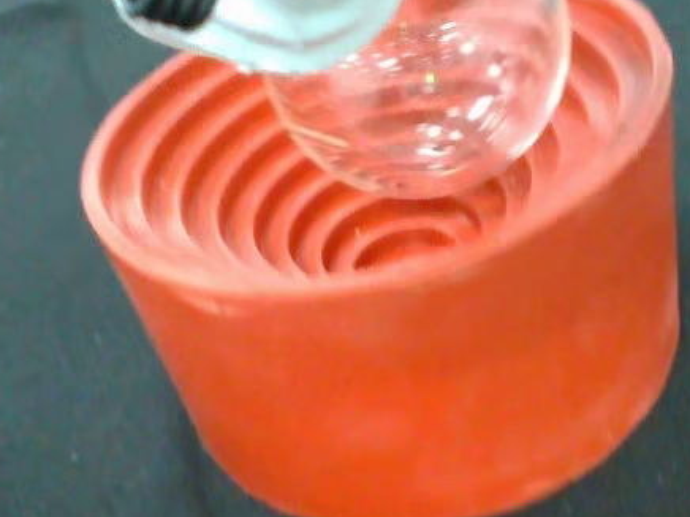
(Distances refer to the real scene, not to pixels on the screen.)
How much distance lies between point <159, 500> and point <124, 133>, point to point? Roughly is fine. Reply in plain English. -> Going straight from point <159, 500> to point <124, 133> covers 6 centimetres.
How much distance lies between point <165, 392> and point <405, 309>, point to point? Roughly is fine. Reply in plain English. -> Going straight from point <165, 392> to point <405, 309> covers 8 centimetres.
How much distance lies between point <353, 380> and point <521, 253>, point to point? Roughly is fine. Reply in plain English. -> Going straight from point <353, 380> to point <521, 253> covers 3 centimetres.
